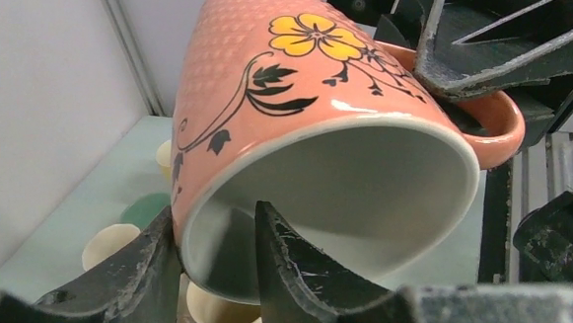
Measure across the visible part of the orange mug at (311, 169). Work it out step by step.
True size: about 8.9 cm
Opposite edges: (177, 100), (444, 237)
Size in pixels = sqrt((444 - 177)^2 + (237 - 100)^2) = 300 px
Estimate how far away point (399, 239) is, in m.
0.14
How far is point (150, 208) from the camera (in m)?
0.68
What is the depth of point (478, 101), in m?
0.15
